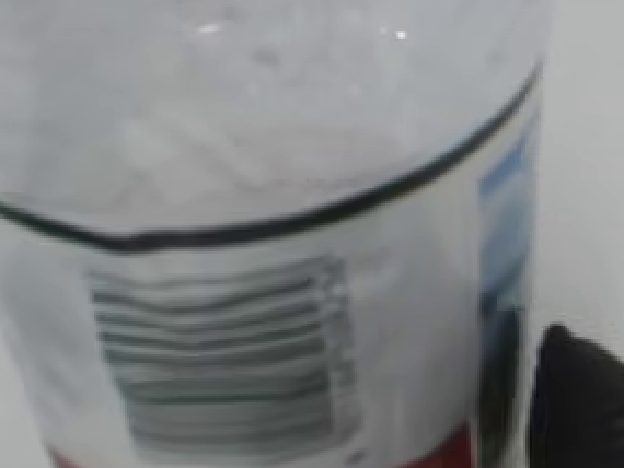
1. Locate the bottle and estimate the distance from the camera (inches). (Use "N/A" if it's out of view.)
(257, 353), 4 inches
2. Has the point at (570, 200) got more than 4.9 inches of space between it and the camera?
Yes
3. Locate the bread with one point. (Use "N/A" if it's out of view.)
N/A
